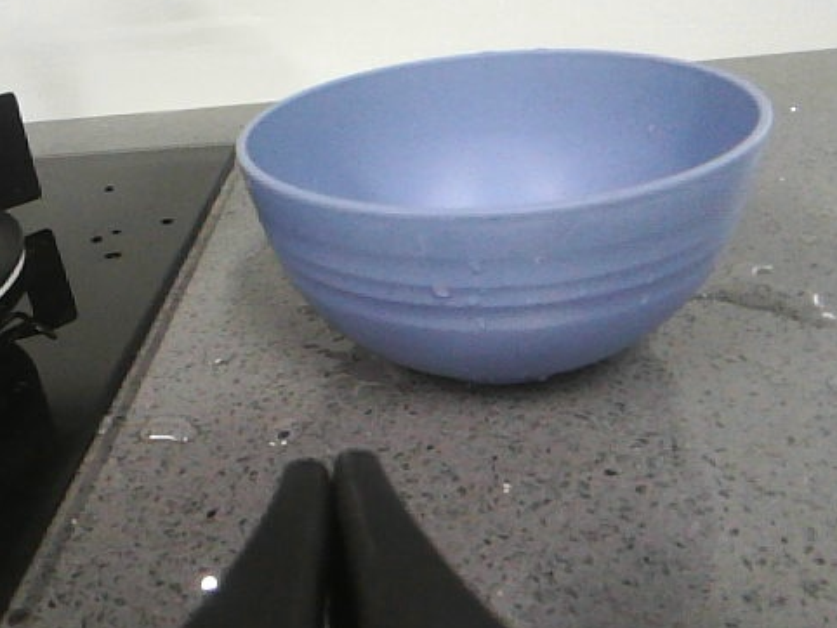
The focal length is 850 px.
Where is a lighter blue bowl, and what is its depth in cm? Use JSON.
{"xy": [494, 217], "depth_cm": 18.8}
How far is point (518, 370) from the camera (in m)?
0.23
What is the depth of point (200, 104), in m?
0.58
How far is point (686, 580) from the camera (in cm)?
18.4
